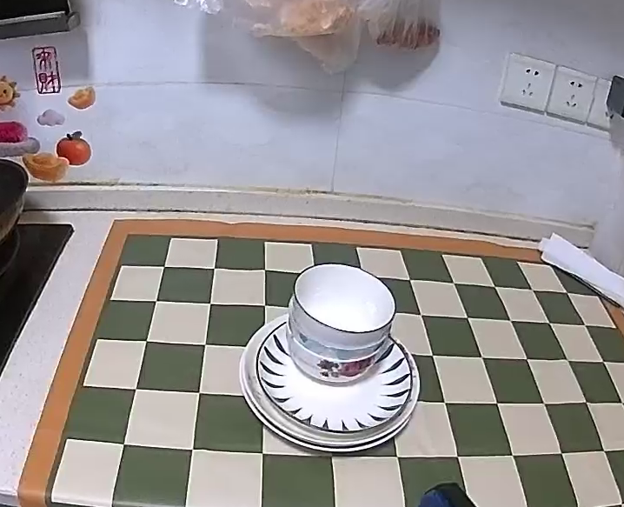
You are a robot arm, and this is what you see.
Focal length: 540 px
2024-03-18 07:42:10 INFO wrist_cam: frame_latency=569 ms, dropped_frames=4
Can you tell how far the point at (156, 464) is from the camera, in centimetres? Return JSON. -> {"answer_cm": 49.9}
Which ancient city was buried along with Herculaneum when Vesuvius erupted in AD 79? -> Pompeii was buried in that eruption.
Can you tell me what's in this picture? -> A stack of bowls sits on some plates on a checkered mat on a kitchen counter, with wall stickers, power sockets and hanging plastic bags behind and part of a stove at the left.
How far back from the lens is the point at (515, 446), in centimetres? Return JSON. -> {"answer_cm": 57.9}
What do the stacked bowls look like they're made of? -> Glazed ceramic or porcelain
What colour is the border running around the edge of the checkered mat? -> The border is an orange-brown colour.
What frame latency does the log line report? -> 569 ms
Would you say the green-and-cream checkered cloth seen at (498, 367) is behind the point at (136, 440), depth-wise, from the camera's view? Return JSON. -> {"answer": true}
